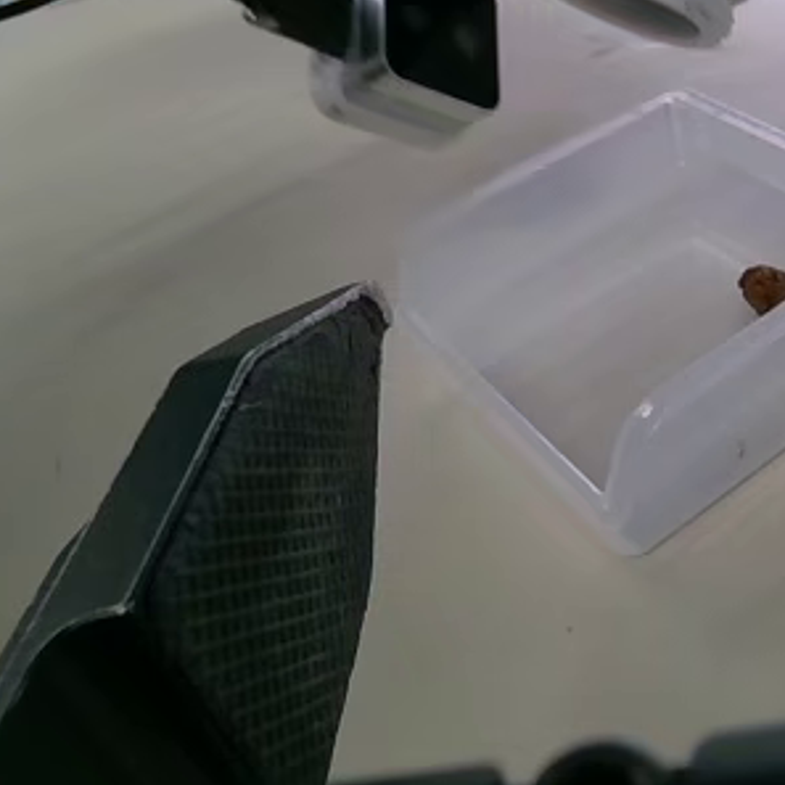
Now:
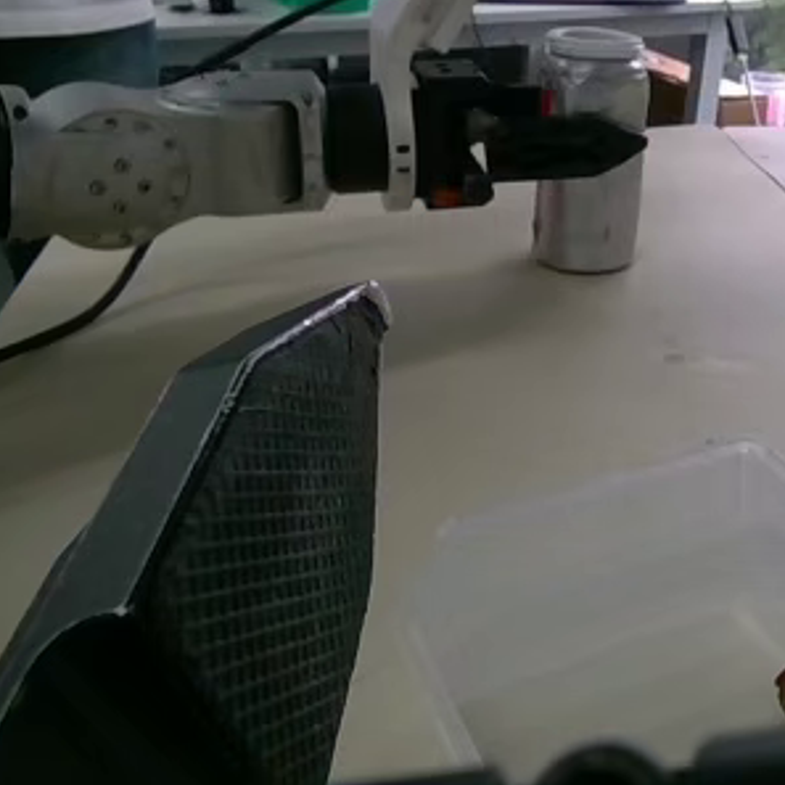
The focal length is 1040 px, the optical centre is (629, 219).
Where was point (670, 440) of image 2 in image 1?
[609, 119]
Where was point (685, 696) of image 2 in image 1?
[664, 314]
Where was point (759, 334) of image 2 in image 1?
hidden
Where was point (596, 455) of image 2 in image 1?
[544, 149]
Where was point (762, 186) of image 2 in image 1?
out of view
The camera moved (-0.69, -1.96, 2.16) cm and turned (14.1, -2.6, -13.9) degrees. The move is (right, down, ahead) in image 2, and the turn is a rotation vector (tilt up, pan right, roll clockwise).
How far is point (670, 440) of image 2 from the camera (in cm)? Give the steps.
Match in image 1: (609, 119)
Lens distortion: small
With the camera's turn undone = (609, 119) rotated by (-14.1, 2.6, 13.9) degrees = (650, 378)
Parallax in y = 378 - 440 = -62 px
Pixels from centre = 378 - 219 = 159 px
Depth = (focal length · move down - pixels from centre · move ahead) / parallax = (1040 · (-1.96) - 159 · 2.16) / (-62) = (-2038.4 - 343.44) / (-62) = -2381.84 / (-62) = 38.4 cm
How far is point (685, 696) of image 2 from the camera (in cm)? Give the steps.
Match in image 1: (664, 314)
Lens distortion: small
With the camera's turn undone = (664, 314) rotated by (-14.1, 2.6, 13.9) degrees = (657, 594)
Parallax in y = 594 - 696 = -102 px
Pixels from centre = 594 - 219 = 375 px
Depth = (focal length · move down - pixels from centre · move ahead) / parallax = (1040 · (-1.96) - 375 · 2.16) / (-102) = (-2038.4 - 810) / (-102) = -2848.4 / (-102) = 27.9 cm
